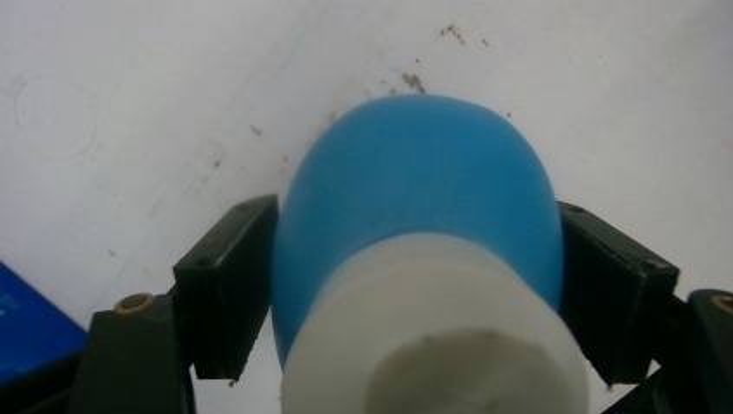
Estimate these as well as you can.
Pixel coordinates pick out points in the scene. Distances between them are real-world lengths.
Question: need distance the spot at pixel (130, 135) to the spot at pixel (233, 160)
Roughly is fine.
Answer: 6cm.

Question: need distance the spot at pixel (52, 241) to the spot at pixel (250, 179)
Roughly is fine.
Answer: 14cm.

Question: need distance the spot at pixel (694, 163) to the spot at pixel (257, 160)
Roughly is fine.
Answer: 25cm.

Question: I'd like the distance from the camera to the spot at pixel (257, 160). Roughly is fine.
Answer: 22cm.

